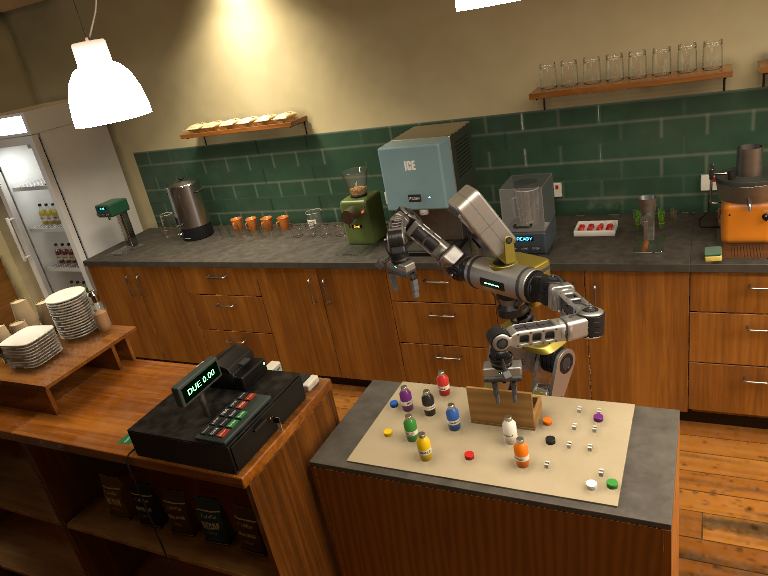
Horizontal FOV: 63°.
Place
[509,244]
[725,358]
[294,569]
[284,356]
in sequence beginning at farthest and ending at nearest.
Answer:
1. [284,356]
2. [725,358]
3. [509,244]
4. [294,569]

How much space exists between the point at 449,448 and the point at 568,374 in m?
0.70

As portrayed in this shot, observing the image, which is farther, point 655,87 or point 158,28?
point 158,28

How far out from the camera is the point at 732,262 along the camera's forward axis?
2688mm

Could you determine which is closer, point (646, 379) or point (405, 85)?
point (646, 379)

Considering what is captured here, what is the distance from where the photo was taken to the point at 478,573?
1.96m

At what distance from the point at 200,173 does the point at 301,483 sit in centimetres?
308.8

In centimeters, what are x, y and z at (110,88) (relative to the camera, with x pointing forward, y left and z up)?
(175.1, 75.6, 55.2)

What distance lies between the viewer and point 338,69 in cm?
377.0

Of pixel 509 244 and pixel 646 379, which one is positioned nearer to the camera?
pixel 509 244

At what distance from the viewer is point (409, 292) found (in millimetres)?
3458

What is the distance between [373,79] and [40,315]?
218.6cm

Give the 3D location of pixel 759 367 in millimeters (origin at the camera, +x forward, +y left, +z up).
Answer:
(2835, -1681, -356)

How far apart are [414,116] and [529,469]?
7.942ft

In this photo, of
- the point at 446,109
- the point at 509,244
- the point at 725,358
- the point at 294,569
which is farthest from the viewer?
the point at 446,109

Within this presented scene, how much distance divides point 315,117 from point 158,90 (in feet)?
4.12

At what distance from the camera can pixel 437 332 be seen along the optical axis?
349.6 centimetres

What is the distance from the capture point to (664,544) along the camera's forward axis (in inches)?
63.50

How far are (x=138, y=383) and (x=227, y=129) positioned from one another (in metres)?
2.13

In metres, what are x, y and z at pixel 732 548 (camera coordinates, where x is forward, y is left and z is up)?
(2.464, -1.356, -1.014)

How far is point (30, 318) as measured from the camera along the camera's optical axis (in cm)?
261.6

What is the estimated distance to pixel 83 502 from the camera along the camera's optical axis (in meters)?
2.52

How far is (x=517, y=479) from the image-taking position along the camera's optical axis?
180.8 centimetres
